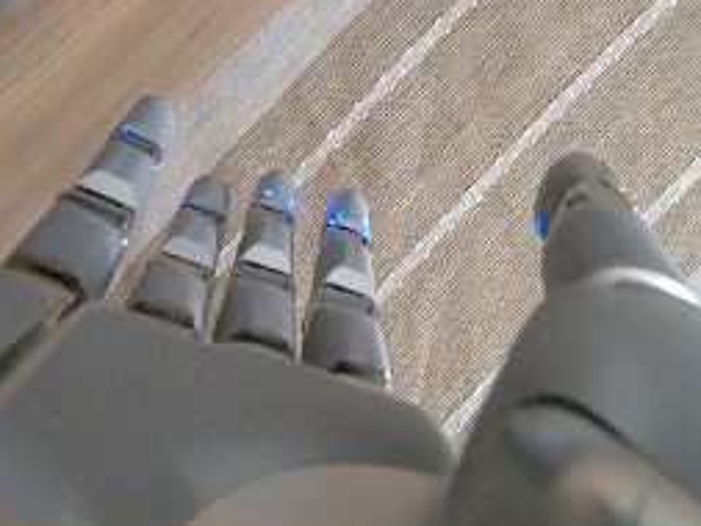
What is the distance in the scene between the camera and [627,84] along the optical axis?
48.3cm

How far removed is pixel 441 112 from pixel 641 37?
0.551 feet

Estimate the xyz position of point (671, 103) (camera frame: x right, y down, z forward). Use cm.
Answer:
(25.5, -11.9, 48.5)

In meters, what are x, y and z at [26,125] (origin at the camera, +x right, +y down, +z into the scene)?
(-0.174, -0.069, 0.322)

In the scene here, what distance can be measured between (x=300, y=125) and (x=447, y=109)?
118 millimetres

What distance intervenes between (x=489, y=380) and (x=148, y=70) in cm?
33.1

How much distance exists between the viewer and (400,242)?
1.610 feet

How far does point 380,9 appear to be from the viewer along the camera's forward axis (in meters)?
0.48

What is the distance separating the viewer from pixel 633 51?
481 mm

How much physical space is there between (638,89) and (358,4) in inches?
9.11

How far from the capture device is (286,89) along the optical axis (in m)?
0.48

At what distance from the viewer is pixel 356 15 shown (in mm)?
476

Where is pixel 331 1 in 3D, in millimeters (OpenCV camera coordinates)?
(-16, -195, 475)

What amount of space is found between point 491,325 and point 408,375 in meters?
0.07

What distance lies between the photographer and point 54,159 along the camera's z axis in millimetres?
387

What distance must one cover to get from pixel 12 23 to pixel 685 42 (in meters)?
0.48

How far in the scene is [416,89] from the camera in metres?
0.48

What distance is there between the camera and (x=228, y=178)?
1.592ft
